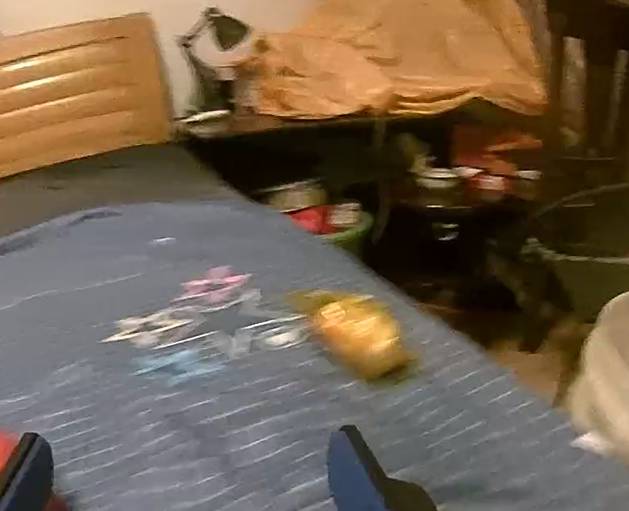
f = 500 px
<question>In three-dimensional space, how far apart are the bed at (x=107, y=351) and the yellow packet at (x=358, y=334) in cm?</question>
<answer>22.1 cm</answer>
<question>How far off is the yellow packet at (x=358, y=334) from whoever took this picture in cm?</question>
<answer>35.4 cm</answer>
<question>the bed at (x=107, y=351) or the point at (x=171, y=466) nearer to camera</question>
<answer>the point at (x=171, y=466)</answer>
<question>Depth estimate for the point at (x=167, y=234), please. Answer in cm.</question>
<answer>69.8 cm</answer>
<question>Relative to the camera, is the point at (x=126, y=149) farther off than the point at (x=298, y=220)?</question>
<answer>yes</answer>
